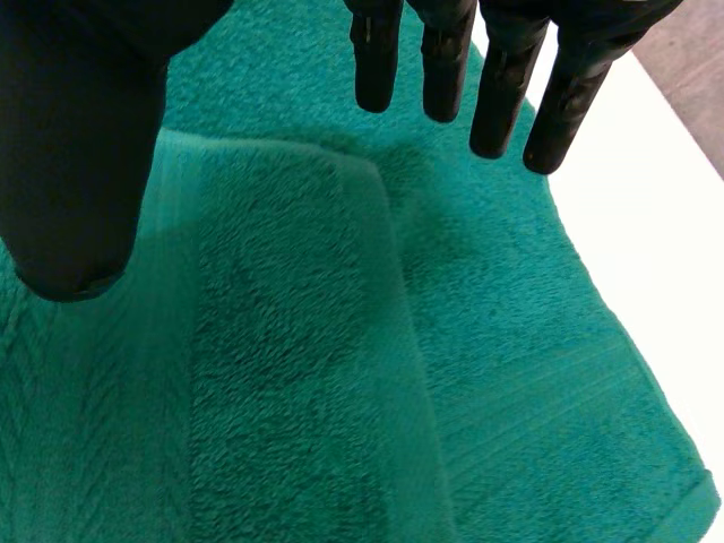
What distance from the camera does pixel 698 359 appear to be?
0.286m

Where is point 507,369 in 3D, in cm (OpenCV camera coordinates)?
(6.5, 4.4, 19.3)

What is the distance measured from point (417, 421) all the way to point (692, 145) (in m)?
0.565

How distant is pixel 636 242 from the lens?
1.044 ft

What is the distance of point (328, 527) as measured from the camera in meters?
0.133

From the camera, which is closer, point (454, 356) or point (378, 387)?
point (378, 387)

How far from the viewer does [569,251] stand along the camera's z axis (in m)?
0.245

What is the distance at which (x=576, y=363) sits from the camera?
0.703 feet

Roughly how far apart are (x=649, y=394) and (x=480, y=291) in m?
0.116

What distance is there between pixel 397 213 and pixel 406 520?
11.2cm

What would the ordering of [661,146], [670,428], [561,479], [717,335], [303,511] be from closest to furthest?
[303,511], [561,479], [670,428], [717,335], [661,146]

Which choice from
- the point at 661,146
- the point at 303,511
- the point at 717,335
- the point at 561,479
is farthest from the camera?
the point at 661,146

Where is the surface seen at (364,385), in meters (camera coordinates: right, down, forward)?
(0.002, 0.038, 0.144)

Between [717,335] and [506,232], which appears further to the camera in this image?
[717,335]

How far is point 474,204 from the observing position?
0.752 feet

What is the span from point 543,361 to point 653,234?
8.16 inches

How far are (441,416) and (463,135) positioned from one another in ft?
0.513

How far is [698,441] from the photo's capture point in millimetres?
243

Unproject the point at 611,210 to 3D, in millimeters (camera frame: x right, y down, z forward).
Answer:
(184, -41, 321)

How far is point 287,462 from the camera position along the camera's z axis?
129 millimetres

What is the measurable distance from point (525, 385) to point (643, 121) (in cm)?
40.9

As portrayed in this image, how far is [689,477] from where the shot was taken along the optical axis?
0.719ft
